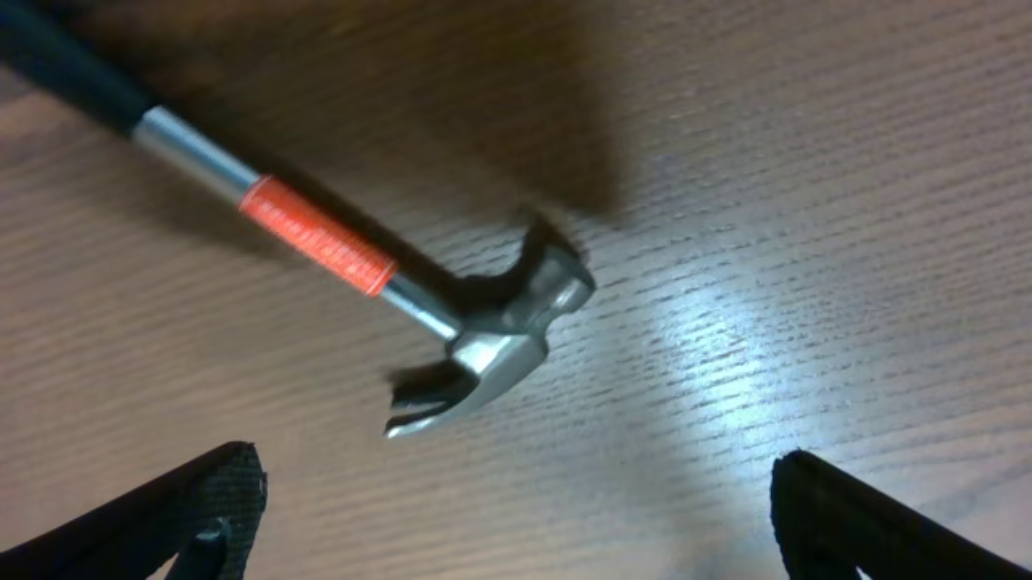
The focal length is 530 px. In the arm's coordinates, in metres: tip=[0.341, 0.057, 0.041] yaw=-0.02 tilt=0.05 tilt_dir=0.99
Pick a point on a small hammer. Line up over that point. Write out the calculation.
Small hammer: pixel (495, 348)
Going straight down, the gripper lands at: (513, 365)
Gap right in the image ≈ -0.004 m
Gap up in the image ≈ 0.005 m
Image right, in the arm's axes = (cos(yaw), sin(yaw)) = (cos(-0.02), sin(-0.02)) = (1.000, -0.020)
Image up, in the arm's axes = (-sin(yaw), cos(yaw)) = (0.020, 1.000)
Move = gap right × image right + gap up × image up = -0.004 × (1.000, -0.020) + 0.005 × (0.020, 1.000) = (-0.004, 0.005) m
New position = tip + move = (0.341, 0.057) + (-0.004, 0.005) = (0.337, 0.062) m
Length of the move = √((-0.004)² + 0.005²) = 0.006 m
Lined up already (within 0.02 m)? 0.006 < 0.02, so yes
